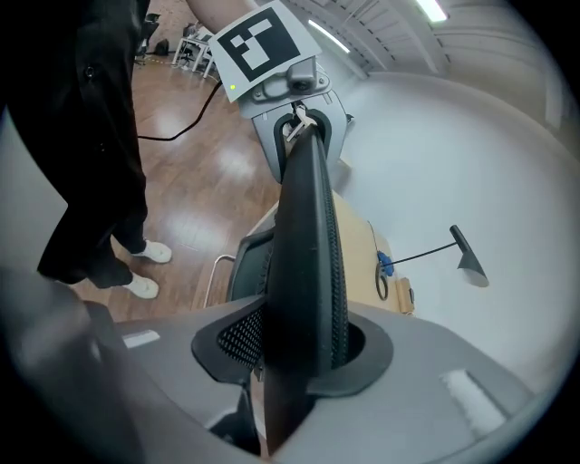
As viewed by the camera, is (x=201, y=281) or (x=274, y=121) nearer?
(x=274, y=121)

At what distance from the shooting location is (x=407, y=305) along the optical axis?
701mm

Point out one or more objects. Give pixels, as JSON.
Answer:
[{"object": "backrest", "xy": [308, 236]}]

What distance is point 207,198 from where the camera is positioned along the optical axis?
1.051 m

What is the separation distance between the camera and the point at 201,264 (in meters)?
0.837

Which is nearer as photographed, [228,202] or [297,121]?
[228,202]

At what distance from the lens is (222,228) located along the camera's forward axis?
1043 mm

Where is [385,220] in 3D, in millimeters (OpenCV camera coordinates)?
(944, -66, 1224)

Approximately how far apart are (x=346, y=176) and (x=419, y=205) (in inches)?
47.33

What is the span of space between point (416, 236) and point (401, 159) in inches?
37.30

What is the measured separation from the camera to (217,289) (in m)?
0.831

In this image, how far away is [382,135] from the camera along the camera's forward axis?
62.02 inches

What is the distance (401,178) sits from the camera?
3.930ft

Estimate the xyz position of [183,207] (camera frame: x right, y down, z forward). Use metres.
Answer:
(-0.835, -0.149, 0.896)

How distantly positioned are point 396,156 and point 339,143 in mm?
1846

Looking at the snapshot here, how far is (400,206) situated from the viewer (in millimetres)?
1133

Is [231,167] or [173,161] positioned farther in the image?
[231,167]

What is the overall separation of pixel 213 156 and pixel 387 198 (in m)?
1.915
